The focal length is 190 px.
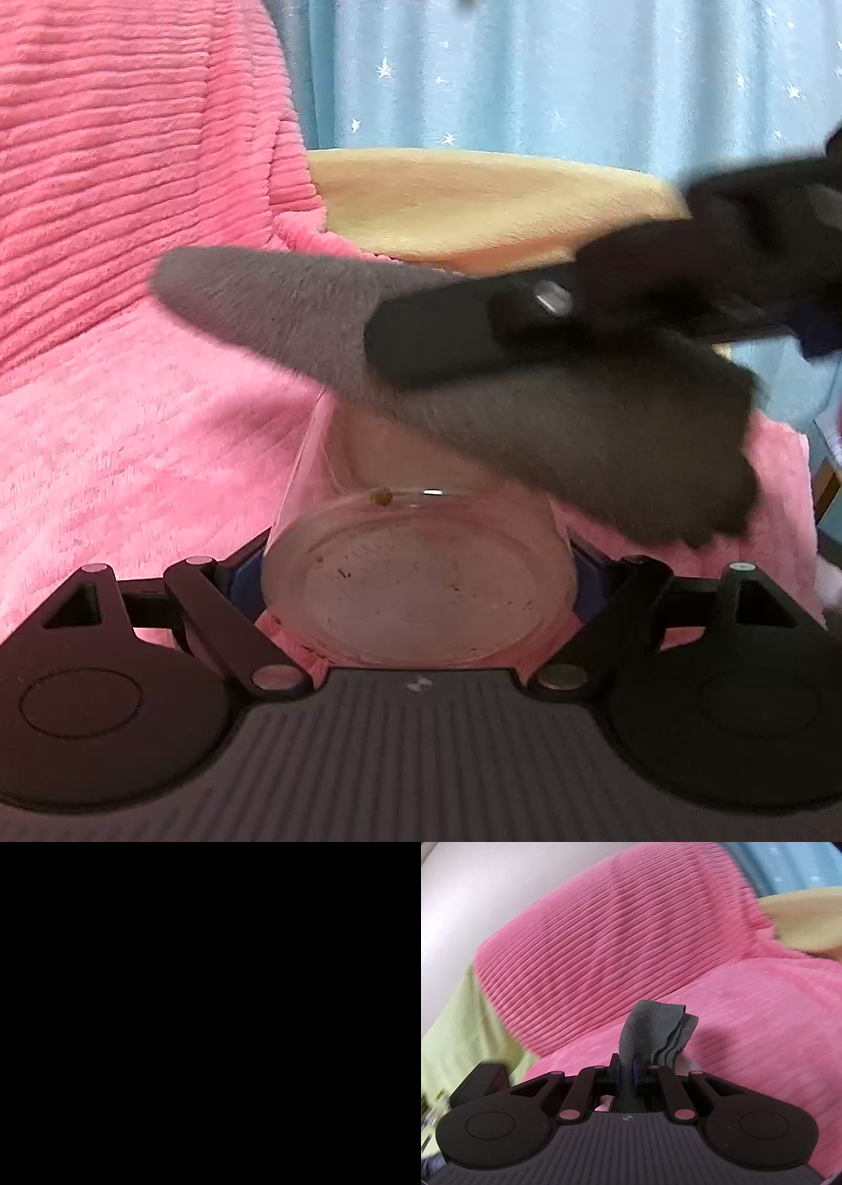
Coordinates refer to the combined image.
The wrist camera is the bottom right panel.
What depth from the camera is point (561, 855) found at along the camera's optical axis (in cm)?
48.2

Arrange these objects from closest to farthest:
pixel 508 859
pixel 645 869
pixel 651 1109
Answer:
pixel 651 1109
pixel 645 869
pixel 508 859

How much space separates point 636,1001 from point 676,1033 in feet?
1.045

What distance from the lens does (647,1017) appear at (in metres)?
0.159

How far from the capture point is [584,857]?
0.488 metres

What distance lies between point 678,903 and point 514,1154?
482mm

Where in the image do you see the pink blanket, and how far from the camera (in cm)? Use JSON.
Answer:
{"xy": [632, 947], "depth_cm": 42.6}

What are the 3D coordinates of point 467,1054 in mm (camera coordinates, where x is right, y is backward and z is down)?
(-602, -556, 169)

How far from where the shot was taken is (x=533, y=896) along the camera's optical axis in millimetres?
524

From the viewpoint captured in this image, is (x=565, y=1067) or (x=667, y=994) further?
(x=667, y=994)

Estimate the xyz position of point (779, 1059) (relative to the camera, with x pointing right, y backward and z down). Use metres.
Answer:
(0.157, -0.152, 0.051)

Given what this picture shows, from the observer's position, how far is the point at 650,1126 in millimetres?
51

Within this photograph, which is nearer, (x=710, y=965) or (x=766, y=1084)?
(x=766, y=1084)

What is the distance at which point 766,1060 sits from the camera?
0.165 m

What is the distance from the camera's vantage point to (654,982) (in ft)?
1.480

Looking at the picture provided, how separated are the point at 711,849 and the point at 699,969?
0.329m

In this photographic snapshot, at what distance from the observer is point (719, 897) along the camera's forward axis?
1.230ft

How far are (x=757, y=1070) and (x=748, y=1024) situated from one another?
3.48 inches

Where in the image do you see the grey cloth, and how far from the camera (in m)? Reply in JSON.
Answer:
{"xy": [657, 1032], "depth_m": 0.148}
